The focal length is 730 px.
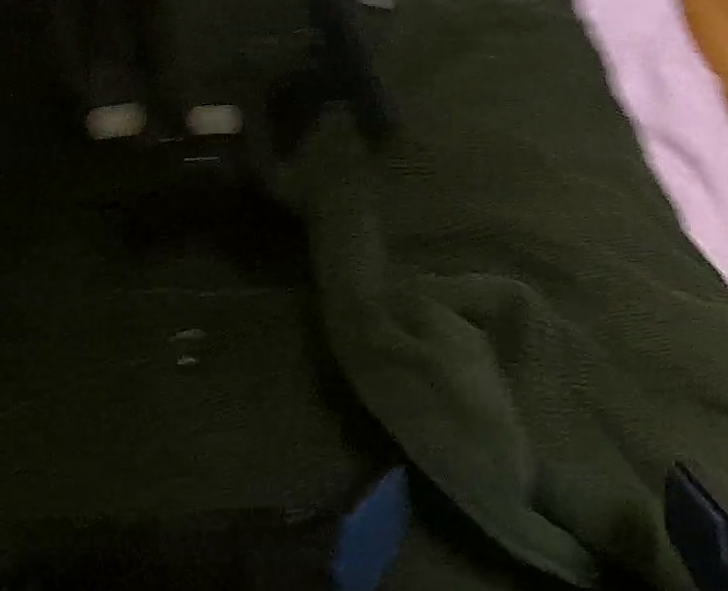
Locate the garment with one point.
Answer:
[491,405]

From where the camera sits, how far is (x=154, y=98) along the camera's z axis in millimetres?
173

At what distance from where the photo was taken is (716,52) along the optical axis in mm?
475

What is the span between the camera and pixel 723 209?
0.417 m

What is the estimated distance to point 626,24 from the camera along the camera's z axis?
1.380ft
